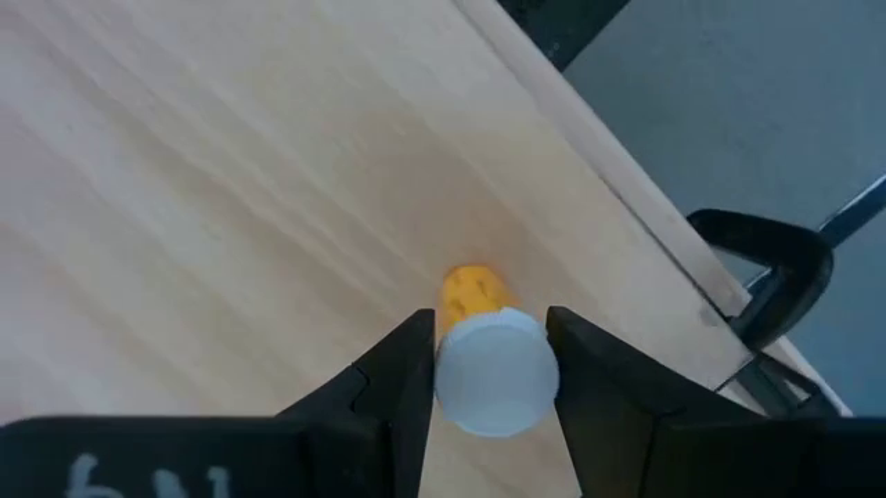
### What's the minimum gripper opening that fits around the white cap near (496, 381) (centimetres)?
around 2.5cm

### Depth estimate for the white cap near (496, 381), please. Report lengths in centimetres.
around 9.1cm

